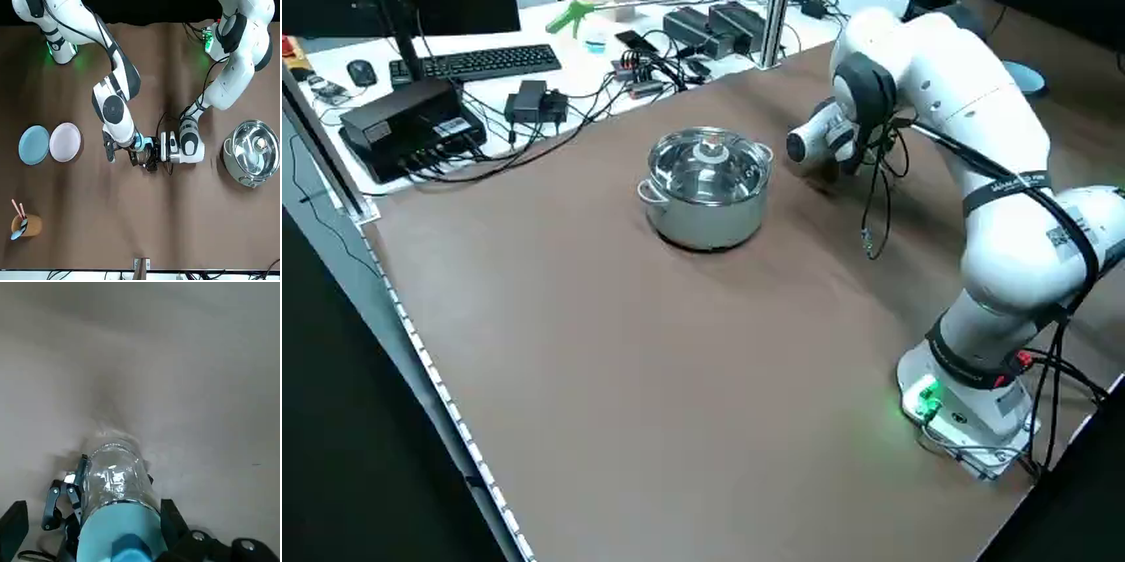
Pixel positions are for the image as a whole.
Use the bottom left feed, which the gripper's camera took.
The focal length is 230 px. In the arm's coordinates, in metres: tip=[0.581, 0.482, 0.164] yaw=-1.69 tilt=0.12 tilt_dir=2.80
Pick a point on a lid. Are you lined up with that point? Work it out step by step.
Lid: pixel (119, 533)
Going straight down, the gripper lands at: (105, 436)
Gap right in the image ≈ 0.016 m
Gap up in the image ≈ -0.008 m
Image right, in the arm's axes = (cos(yaw), sin(yaw)) = (cos(-1.69), sin(-1.69)) = (-0.119, -0.993)
Image up, in the arm's axes = (-sin(yaw), cos(yaw)) = (0.993, -0.119)
Move = gap right × image right + gap up × image up = 0.016 × (-0.119, -0.993) + (-0.008) × (0.993, -0.119) = (-0.010, -0.015) m
New position = tip + move = (0.581, 0.482) + (-0.010, -0.015) = (0.571, 0.467) m
Distance to move = √((-0.010)² + (-0.015)²) = 0.018 m
Lined up (within 0.02 m)? 0.018 < 0.02, so yes
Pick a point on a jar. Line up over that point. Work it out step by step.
Jar: pixel (113, 477)
Going straight down, the gripper lands at: (105, 436)
Gap right in the image ≈ 0.012 m
Gap up in the image ≈ -0.004 m
Image right, in the arm's axes = (cos(yaw), sin(yaw)) = (cos(-1.69), sin(-1.69)) = (-0.119, -0.993)
Image up, in the arm's axes = (-sin(yaw), cos(yaw)) = (0.993, -0.119)
Move = gap right × image right + gap up × image up = 0.012 × (-0.119, -0.993) + (-0.004) × (0.993, -0.119) = (-0.005, -0.011) m
New position = tip + move = (0.581, 0.482) + (-0.005, -0.011) = (0.576, 0.471) m
Distance to move = √((-0.005)² + (-0.011)²) = 0.012 m
Lined up before the move (within 0.02 m)? 0.012 < 0.02, so yes
